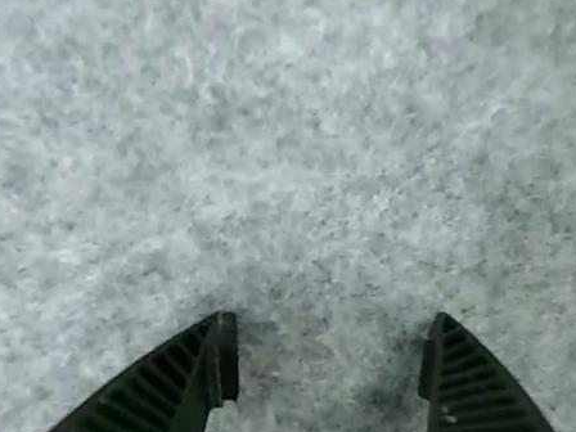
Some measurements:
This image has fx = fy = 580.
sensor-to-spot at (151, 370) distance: 4.0 inches
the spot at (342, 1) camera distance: 4.1 inches
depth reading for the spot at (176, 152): 4.3 inches
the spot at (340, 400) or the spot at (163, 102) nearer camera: the spot at (163, 102)
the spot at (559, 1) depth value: 4.3 inches
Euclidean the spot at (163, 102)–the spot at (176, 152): 0.4 inches
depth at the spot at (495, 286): 4.9 inches
